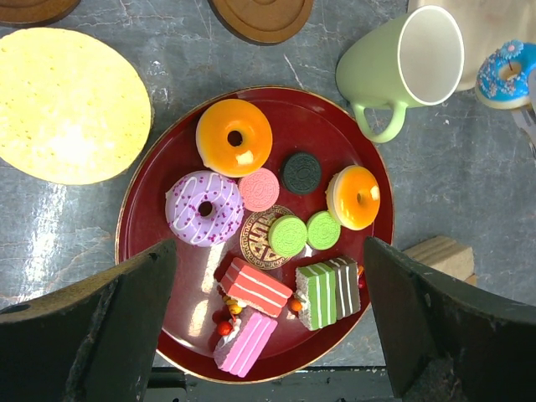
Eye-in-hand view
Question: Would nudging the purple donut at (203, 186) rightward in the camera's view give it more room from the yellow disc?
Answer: yes

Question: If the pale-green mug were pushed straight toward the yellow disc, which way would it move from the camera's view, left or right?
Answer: left

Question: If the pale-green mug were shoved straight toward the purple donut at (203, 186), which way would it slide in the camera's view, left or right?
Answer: left

